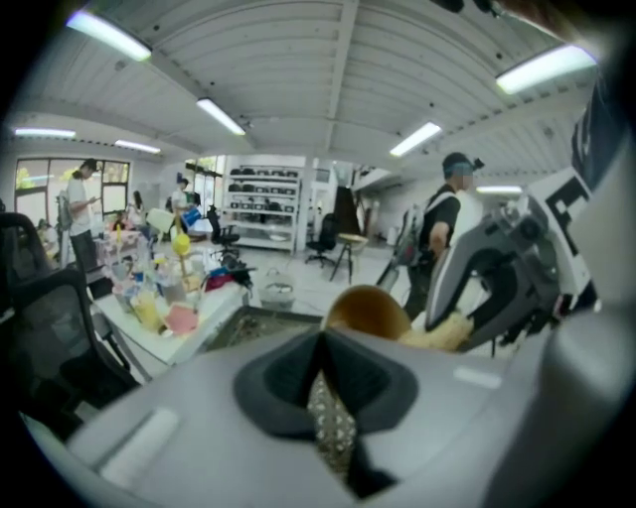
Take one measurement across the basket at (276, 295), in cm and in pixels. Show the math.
Physical size ≈ 32.4 cm
Edges: (258, 289), (293, 289)
Size in the image = 293 - 258 = 35 px
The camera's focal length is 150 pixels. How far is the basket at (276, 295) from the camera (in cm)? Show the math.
Depth = focal length * physical size / size in the image = 150 * 32.4 / 35 = 138.9 cm
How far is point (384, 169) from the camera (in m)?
3.558
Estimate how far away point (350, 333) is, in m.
0.092
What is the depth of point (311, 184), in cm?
359.3
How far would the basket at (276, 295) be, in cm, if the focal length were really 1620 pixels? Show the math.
Depth = focal length * physical size / size in the image = 1620 * 32.4 / 35 = 1499.7 cm
